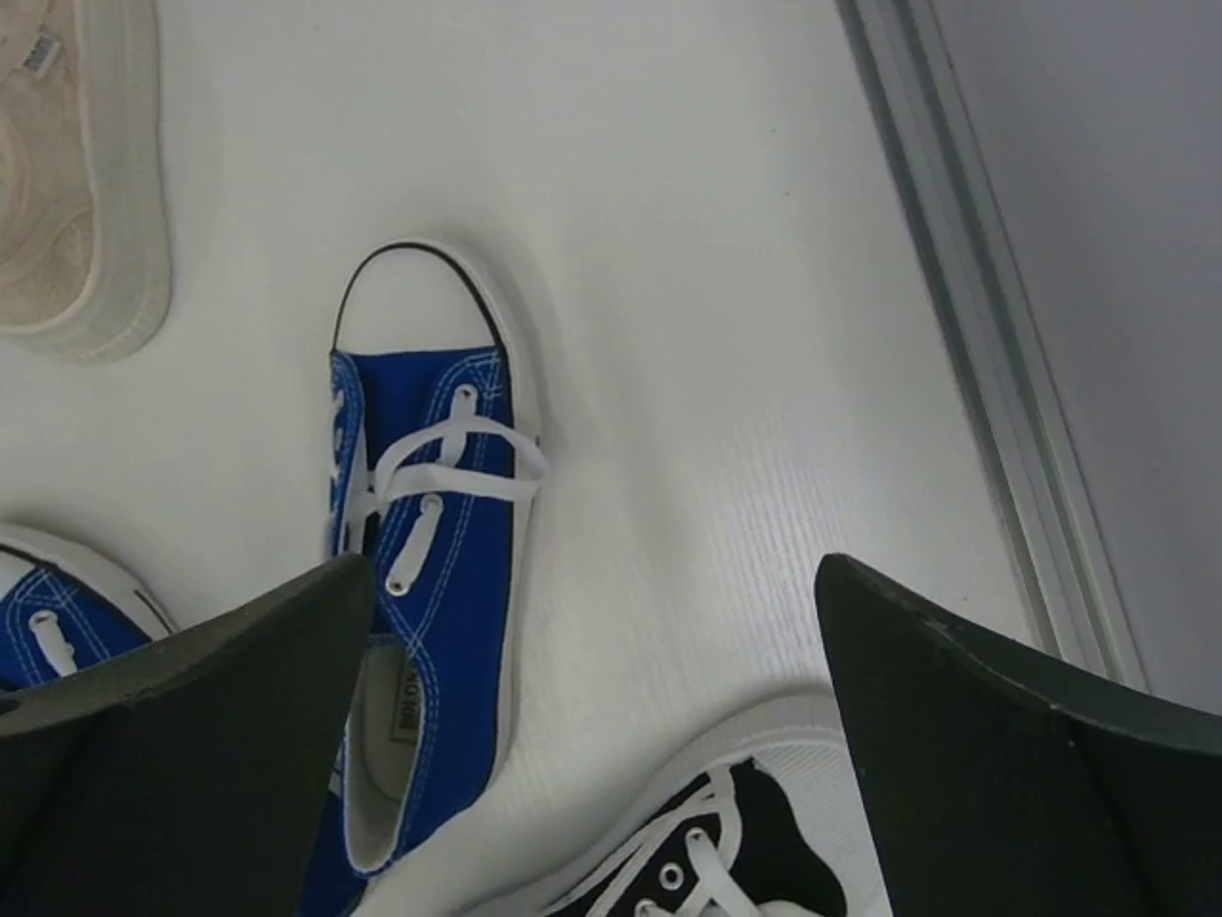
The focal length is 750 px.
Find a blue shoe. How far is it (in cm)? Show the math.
Position in the image: (440, 459)
Opposite edges: (434, 832), (440, 248)
Span in the image = √((440 − 434)² + (832 − 248)²) = 584 px
Physical span ≈ 23.6 cm
Distance = focal length × physical span / span in the image = 750 × 23.6 / 584 = 30.3 cm
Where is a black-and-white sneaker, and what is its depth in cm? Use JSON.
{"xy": [749, 826], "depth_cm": 29.8}
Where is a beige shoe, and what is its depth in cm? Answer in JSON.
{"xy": [83, 218], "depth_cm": 31.1}
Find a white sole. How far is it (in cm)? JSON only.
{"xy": [121, 306], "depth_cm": 33.5}
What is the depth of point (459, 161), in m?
0.354
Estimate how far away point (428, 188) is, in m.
0.355
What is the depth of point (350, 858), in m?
0.266
